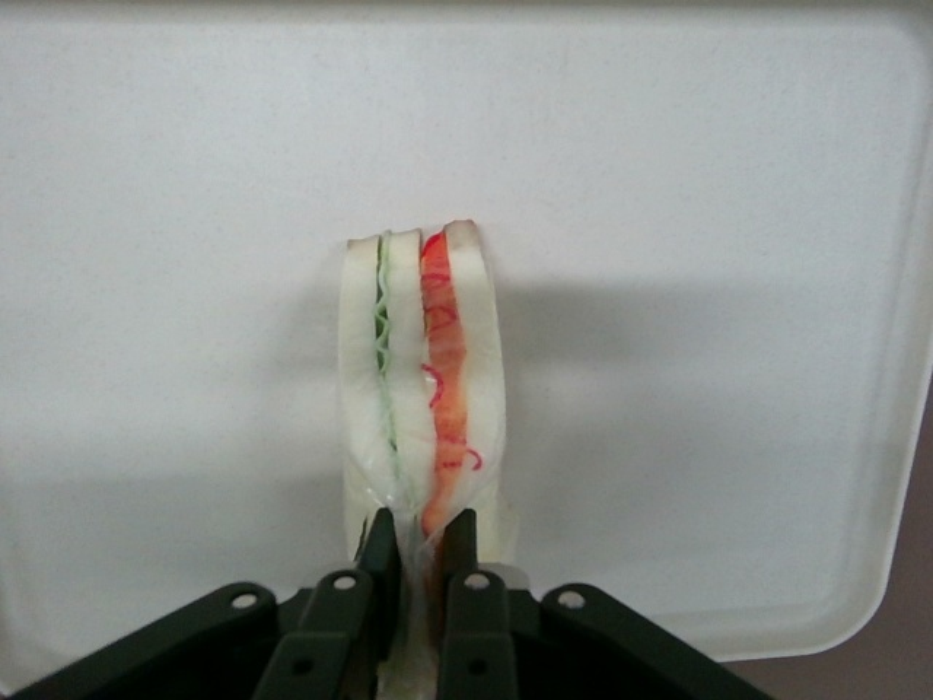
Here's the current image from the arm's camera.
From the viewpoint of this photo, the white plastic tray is 210 mm away.
